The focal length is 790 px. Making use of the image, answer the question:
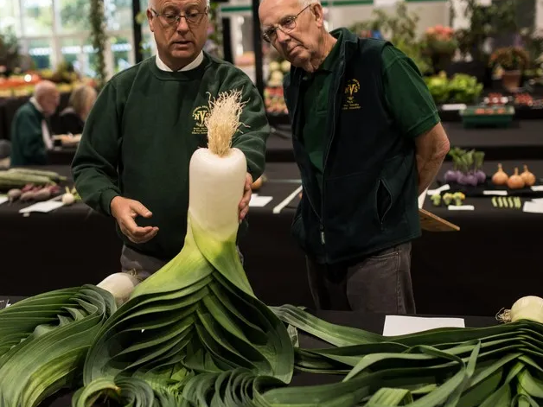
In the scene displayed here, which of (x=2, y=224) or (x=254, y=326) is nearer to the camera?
(x=254, y=326)

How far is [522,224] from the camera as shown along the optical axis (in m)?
3.25

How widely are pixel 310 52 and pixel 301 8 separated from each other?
125 mm

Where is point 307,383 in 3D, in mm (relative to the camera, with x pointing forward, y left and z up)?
(1534, -69, -350)

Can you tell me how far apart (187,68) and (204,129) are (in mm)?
186

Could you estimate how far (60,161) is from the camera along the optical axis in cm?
547

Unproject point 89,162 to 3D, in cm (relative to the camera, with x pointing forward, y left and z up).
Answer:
(226, 53, 12)

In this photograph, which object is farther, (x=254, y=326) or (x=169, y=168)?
(x=169, y=168)

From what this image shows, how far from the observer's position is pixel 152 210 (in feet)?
7.32

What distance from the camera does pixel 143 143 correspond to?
7.31ft

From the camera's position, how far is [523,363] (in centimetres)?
148

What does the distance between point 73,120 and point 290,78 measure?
4.22 metres

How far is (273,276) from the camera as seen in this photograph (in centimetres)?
351

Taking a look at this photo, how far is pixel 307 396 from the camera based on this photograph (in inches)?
54.3

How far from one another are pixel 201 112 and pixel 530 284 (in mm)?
1785

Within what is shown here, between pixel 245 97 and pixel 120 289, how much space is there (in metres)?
0.65

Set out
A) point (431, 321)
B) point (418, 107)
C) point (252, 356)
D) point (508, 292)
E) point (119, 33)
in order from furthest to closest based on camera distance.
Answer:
point (119, 33) > point (508, 292) > point (418, 107) > point (431, 321) > point (252, 356)

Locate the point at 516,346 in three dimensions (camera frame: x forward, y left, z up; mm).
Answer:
(1505, -456, -267)

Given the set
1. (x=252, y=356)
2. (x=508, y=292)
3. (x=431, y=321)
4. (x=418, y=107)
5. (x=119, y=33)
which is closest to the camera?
(x=252, y=356)

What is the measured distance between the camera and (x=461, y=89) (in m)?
6.64

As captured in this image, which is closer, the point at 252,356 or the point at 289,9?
the point at 252,356

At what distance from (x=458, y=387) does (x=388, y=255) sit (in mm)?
948

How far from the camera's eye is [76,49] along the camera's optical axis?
1818 cm
